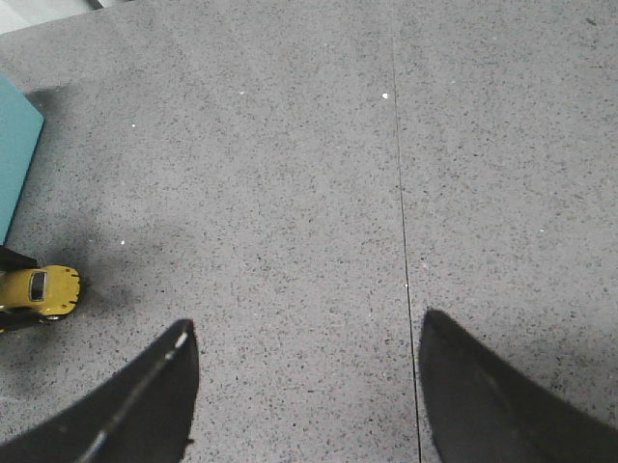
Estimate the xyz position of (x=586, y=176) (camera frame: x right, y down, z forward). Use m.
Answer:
(0.204, -0.032, 0.348)

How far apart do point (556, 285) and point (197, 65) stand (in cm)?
42.1

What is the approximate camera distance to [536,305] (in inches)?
12.46

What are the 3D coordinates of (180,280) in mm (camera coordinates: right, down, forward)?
(-107, 51, 405)

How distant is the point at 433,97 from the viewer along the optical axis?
422 mm

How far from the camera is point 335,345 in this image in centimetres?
34.1

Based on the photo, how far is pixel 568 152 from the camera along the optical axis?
0.361 metres

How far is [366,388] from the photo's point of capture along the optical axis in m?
0.322

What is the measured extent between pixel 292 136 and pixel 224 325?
0.185 metres

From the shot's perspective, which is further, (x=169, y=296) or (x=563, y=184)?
(x=169, y=296)

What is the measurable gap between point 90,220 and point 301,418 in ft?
0.938

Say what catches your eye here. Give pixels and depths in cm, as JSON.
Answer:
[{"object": "blue box", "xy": [17, 163], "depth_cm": 50.8}, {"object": "beetle", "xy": [38, 288], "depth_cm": 39.9}]

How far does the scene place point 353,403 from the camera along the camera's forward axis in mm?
320

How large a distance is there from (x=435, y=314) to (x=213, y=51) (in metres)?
0.496

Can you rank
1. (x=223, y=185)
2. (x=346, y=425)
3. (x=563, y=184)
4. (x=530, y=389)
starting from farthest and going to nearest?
(x=223, y=185) > (x=563, y=184) > (x=346, y=425) > (x=530, y=389)

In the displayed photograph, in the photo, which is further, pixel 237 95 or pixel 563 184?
pixel 237 95

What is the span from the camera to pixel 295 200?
411 mm

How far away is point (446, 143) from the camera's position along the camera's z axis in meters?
0.395
